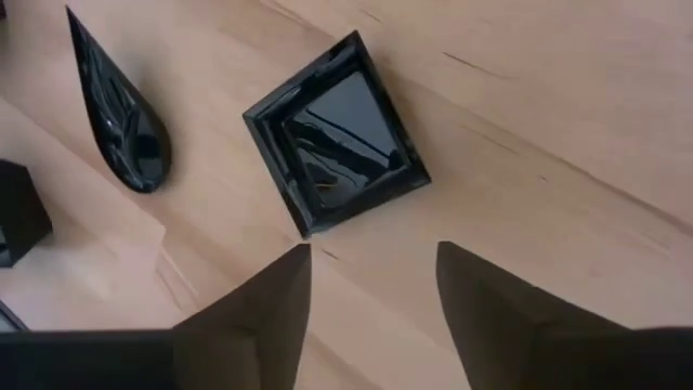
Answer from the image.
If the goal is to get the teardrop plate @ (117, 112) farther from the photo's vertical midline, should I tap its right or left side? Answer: right
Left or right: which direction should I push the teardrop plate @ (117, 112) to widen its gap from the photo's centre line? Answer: left
